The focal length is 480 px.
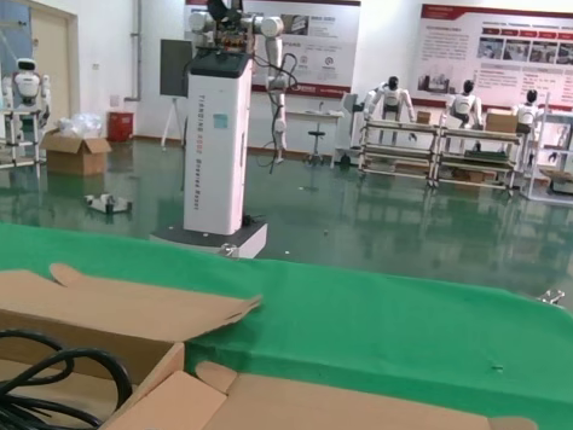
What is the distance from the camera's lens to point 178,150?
7.03 meters

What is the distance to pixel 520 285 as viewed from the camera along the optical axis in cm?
303.7

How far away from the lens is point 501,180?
592.3 cm

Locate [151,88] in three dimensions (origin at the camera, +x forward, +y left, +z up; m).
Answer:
(7.091, 1.976, 1.844)

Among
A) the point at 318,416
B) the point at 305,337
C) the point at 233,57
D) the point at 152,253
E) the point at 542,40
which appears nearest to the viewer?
the point at 318,416

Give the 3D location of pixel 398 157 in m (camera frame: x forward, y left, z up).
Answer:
(6.107, -1.430, 0.729)

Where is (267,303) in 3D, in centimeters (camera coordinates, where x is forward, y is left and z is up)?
(63.8, 2.5, -12.1)

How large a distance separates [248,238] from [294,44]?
4526 mm

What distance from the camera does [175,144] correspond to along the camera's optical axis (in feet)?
23.31

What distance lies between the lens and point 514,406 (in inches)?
17.50

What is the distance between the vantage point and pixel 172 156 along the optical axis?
6.65 meters

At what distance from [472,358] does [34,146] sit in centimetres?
567.4

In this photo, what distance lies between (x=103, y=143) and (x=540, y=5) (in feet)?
18.27

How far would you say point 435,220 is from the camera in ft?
14.64

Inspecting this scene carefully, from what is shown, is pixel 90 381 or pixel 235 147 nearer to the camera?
pixel 90 381

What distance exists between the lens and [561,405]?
45.2 cm

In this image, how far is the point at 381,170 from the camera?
6304 mm

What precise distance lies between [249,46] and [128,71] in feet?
16.61

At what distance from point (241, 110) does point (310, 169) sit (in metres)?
3.77

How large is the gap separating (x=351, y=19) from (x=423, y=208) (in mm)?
2922

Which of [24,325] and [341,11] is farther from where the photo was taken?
[341,11]

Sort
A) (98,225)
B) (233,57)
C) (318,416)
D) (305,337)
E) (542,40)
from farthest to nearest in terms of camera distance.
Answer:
1. (542,40)
2. (98,225)
3. (233,57)
4. (305,337)
5. (318,416)

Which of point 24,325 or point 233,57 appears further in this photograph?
point 233,57
